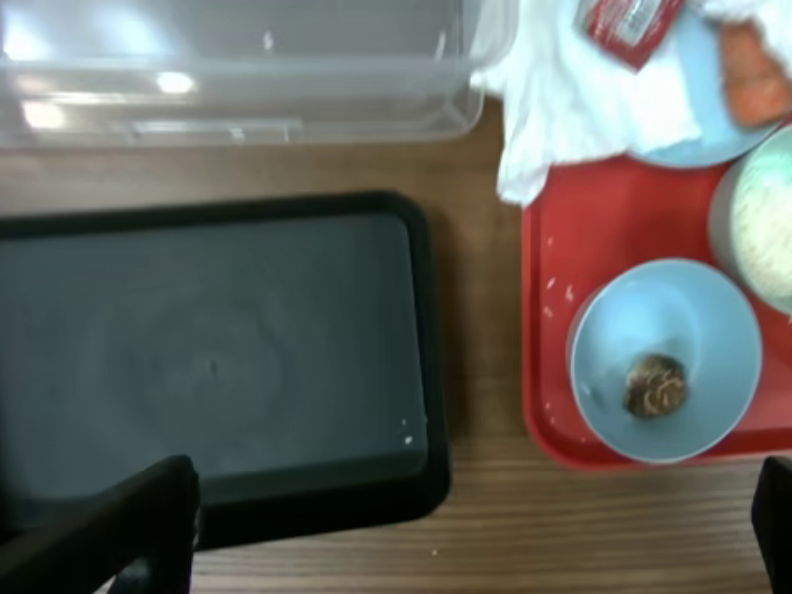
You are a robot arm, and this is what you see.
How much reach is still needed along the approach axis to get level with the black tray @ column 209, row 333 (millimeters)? 211 millimeters
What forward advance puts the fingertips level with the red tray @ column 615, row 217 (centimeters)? 27.7 centimeters
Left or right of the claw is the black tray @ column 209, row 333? Left
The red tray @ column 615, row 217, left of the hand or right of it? Right
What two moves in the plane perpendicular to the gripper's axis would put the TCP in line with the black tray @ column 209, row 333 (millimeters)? Left: 158 millimeters; down: 99 millimeters
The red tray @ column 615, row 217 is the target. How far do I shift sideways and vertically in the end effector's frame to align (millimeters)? Right: 85 millimeters; down: 51 millimeters
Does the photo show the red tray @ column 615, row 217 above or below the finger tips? Above
